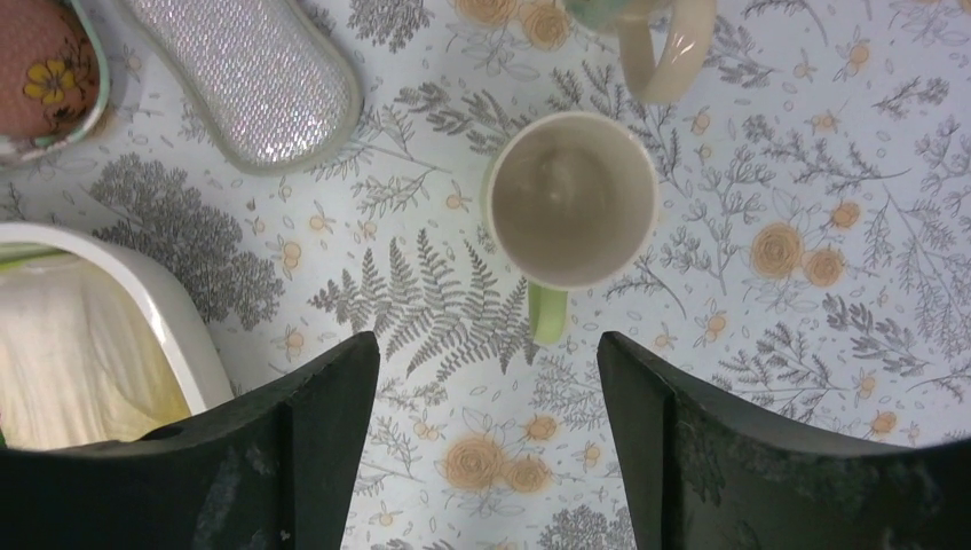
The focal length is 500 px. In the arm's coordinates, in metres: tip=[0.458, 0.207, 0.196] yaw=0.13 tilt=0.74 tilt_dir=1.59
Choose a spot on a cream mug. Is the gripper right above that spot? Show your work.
Cream mug: pixel (571, 197)
Going straight down, the gripper lands at: (464, 268)
Offset right in the picture ≈ 0.069 m
Offset up in the picture ≈ 0.045 m
Picture right, in the arm's axes = (cos(yaw), sin(yaw)) = (cos(0.13), sin(0.13)) = (0.992, 0.130)
Picture up, in the arm's axes = (-sin(yaw), cos(yaw)) = (-0.130, 0.992)
Move = offset right · picture right + offset up · picture up = 0.069 · (0.992, 0.130) + 0.045 · (-0.130, 0.992) = (0.063, 0.054) m
Target = tip + move = (0.458, 0.207) + (0.063, 0.054) = (0.521, 0.261) m
Length of the move = √(0.063² + 0.054²) = 0.083 m
Lined up (within 0.02 m)? 0.083 ≥ 0.02, so no
